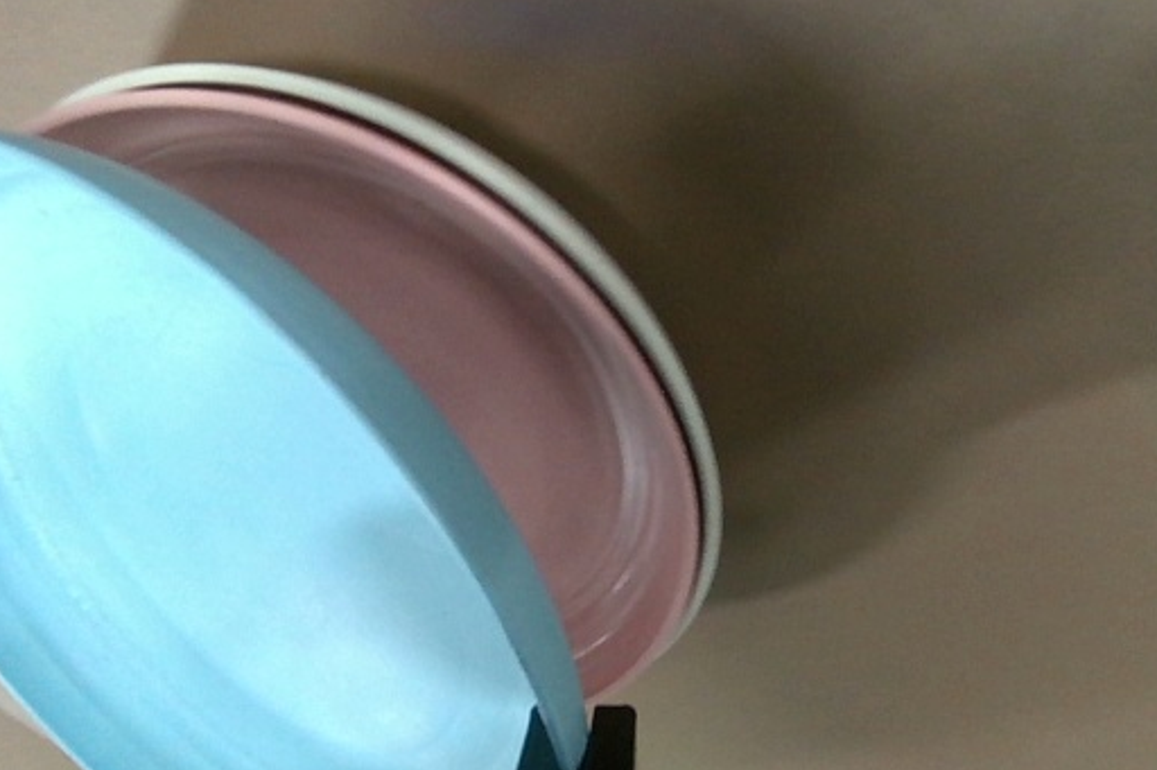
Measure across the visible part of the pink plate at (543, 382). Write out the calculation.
True size ≈ 14.2 cm
Opposite edges: (197, 89), (692, 594)
Apparent size = √((692 - 197)² + (594 - 89)²) = 707 px
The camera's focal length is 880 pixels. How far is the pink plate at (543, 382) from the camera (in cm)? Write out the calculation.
Depth = focal length × true size / apparent size = 880 × 14.2 / 707 = 17.7 cm
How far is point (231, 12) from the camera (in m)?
0.186
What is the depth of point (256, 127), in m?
0.167
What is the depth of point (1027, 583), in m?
0.220
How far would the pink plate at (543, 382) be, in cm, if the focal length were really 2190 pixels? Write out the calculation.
Depth = focal length × true size / apparent size = 2190 × 14.2 / 707 = 44.0 cm
